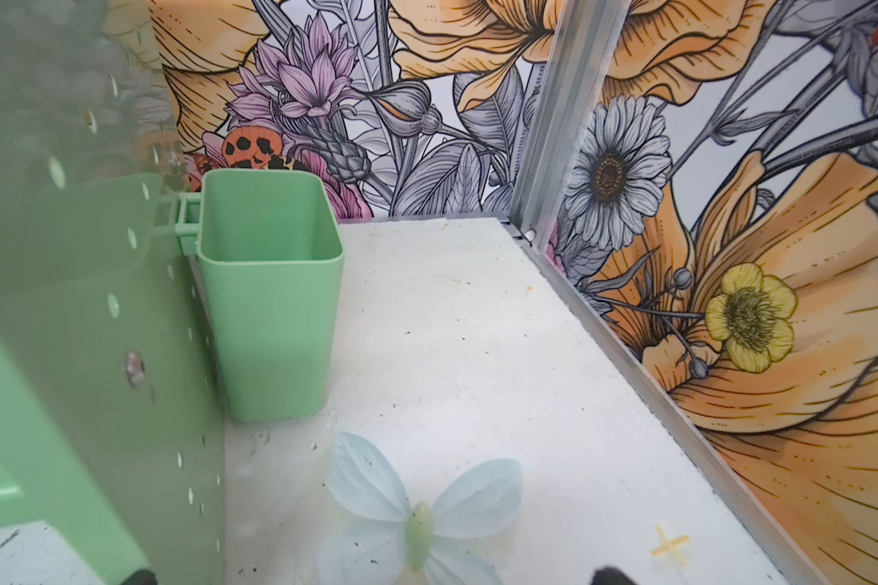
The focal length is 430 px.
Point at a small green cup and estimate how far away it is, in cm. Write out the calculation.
Location: (269, 297)
Endpoints: (202, 297), (339, 293)
Size in the image = √((339 − 202)² + (297 − 293)²) = 137 px
Physical size ≈ 5.7 cm
Distance from the camera = focal length × physical size / size in the image = 430 × 5.7 / 137 = 17.9 cm
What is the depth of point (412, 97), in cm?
40.6
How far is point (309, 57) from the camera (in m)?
0.367
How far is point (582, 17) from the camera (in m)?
0.379
